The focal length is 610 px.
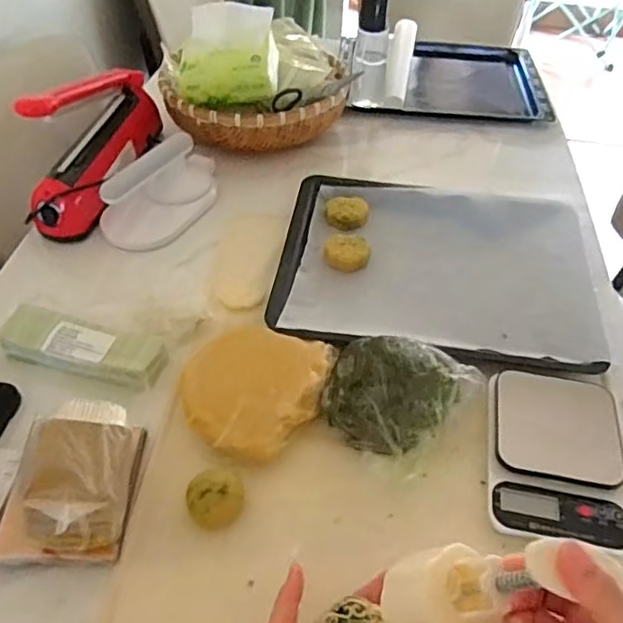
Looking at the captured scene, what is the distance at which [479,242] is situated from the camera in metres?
0.81

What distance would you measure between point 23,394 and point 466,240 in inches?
22.43

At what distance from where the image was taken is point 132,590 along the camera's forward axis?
1.702 feet

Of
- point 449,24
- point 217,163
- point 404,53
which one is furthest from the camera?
point 449,24

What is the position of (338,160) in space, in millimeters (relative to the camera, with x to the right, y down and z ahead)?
(43, -241, 962)

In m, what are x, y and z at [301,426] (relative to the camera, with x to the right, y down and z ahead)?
(-0.010, 0.115, 0.611)

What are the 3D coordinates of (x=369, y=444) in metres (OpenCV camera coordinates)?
(0.055, 0.126, 0.576)

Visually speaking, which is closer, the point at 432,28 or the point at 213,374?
the point at 213,374

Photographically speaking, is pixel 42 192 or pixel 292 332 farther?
pixel 42 192

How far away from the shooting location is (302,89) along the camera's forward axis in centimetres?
90.7

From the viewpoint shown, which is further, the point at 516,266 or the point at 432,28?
the point at 432,28

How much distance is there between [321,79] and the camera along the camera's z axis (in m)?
0.95

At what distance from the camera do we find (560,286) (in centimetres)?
75.2

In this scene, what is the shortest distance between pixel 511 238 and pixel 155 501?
0.55 m

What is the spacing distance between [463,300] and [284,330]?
234mm

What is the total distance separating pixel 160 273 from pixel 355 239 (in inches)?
10.06

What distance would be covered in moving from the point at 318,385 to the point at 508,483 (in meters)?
0.21

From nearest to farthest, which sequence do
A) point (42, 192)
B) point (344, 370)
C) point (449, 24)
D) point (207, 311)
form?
point (344, 370), point (207, 311), point (42, 192), point (449, 24)

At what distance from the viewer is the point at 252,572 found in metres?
0.54

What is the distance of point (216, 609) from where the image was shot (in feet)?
1.69

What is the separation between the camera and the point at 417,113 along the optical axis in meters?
1.10

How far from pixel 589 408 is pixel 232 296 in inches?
16.52

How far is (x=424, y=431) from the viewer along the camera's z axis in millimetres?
600
